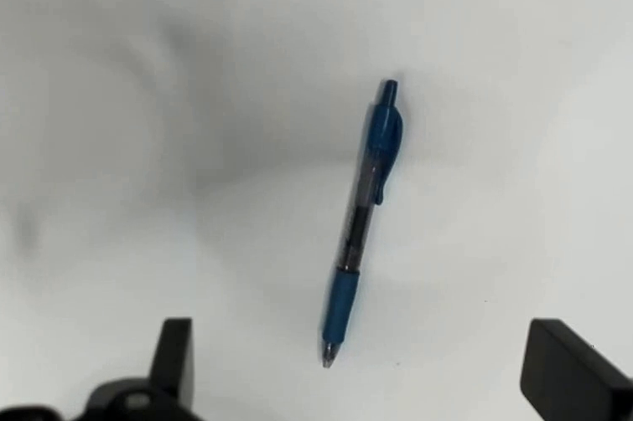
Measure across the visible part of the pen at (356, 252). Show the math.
Actual size ≈ 13.0 cm
Edge pixels: (332, 361), (395, 80)
Size in the image = √((395 − 332)² + (361 − 80)²) = 288 px
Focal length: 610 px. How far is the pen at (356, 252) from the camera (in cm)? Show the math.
Distance = focal length × actual size / size in the image = 610 × 13.0 / 288 = 27.5 cm
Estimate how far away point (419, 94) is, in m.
0.26
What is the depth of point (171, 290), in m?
0.30
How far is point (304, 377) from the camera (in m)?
0.31
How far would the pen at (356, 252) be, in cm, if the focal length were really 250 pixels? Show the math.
Distance = focal length × actual size / size in the image = 250 × 13.0 / 288 = 11.3 cm
